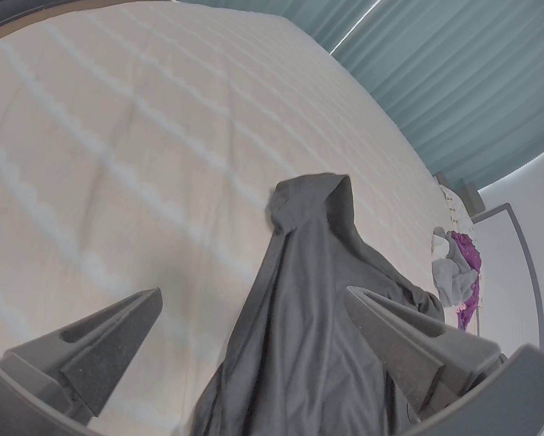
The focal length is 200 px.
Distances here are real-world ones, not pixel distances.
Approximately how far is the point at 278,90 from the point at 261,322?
1.282 feet

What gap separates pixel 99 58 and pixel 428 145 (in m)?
1.879

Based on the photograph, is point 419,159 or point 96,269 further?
point 419,159

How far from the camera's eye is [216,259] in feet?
0.565

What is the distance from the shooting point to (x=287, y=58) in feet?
1.514

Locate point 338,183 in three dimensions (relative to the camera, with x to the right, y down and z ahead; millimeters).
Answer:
(75, -38, 219)

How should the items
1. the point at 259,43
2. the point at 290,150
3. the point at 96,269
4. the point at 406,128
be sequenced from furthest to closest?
the point at 406,128 > the point at 259,43 > the point at 290,150 > the point at 96,269

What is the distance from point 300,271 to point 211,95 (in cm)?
25.3

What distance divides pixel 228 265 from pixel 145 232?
78mm

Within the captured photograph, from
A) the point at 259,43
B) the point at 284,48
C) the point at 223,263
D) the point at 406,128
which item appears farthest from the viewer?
the point at 406,128

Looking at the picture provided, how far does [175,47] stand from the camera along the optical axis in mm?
232

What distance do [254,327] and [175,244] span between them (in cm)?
9.8

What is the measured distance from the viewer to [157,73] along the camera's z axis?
196 mm

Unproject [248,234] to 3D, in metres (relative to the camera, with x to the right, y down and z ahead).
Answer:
(-0.023, 0.017, 0.200)

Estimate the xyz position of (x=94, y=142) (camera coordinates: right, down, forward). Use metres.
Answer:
(-0.164, -0.067, 0.133)

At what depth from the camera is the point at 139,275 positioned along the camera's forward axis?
13.2 cm

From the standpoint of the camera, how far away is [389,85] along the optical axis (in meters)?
1.082

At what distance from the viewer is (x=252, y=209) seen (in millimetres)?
213

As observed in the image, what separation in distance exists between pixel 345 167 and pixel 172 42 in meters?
0.394

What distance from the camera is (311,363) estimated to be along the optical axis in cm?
18.2

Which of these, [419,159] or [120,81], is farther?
[419,159]

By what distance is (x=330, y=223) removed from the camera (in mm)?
249

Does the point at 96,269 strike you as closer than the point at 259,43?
Yes
